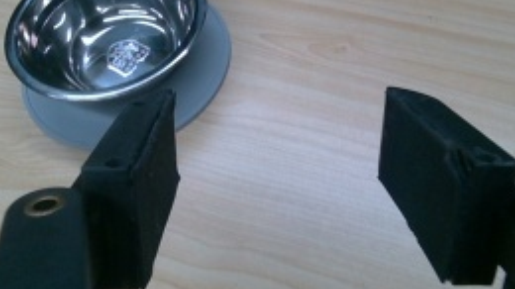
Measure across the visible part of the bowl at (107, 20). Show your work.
True span ≈ 13.6 cm
Edges: (4, 51), (204, 1)
Span in the image = √((204 - 4)² + (51 - 1)²) = 206 px
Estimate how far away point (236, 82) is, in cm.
31.5
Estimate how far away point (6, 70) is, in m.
0.339
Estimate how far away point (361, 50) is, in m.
0.322
